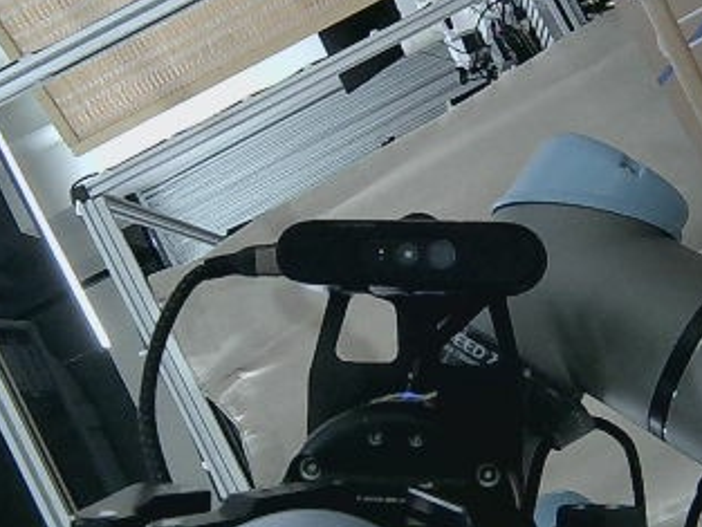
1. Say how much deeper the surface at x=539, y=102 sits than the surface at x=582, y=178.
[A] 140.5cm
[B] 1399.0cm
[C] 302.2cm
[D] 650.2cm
[A]
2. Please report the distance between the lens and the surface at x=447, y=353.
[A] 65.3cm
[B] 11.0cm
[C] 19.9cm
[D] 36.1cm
[D]
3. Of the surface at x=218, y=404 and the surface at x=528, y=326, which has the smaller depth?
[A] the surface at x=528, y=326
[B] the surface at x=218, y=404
[A]
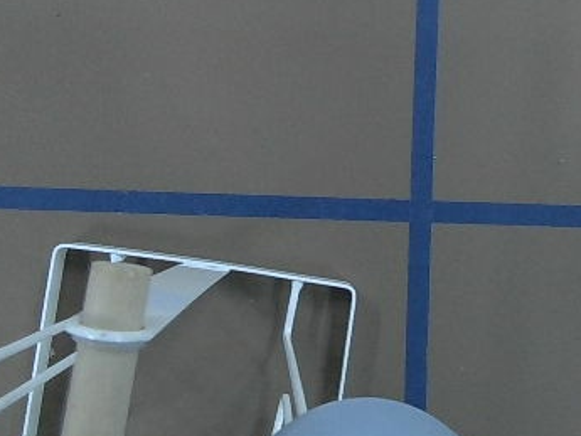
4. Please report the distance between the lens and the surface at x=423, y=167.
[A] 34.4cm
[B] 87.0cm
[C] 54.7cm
[A]
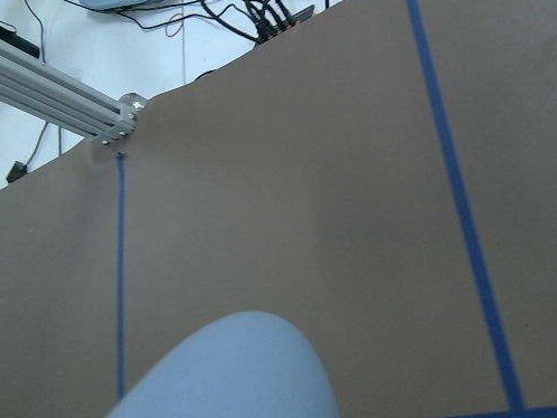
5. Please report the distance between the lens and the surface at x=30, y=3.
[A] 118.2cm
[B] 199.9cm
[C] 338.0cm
[A]
